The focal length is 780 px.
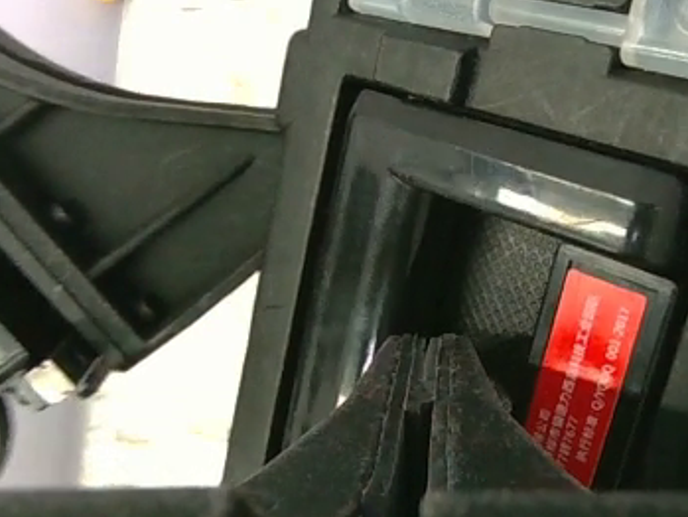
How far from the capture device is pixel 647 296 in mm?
113

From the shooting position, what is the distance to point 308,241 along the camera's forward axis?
0.159 m

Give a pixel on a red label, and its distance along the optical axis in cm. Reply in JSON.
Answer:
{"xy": [598, 364], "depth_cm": 11.9}

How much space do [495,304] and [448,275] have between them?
0.013 meters

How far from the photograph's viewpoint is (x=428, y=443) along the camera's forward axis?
0.300 ft

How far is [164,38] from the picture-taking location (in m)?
0.544

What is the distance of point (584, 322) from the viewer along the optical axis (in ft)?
0.396

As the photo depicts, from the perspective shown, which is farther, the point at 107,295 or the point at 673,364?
the point at 107,295

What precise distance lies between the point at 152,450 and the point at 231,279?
0.411 meters

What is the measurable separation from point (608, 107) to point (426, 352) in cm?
5.0

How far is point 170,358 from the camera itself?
1.827 feet

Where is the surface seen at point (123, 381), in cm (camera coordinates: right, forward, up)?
(-16.0, 59.8, -9.0)

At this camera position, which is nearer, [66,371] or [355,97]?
[355,97]

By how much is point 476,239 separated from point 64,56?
543mm

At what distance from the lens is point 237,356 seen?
507 mm

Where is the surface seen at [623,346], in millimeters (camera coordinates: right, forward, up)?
(44, 116, -14)

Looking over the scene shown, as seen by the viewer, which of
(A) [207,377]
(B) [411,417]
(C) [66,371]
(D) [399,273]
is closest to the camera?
(B) [411,417]

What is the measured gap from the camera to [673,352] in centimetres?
11.0
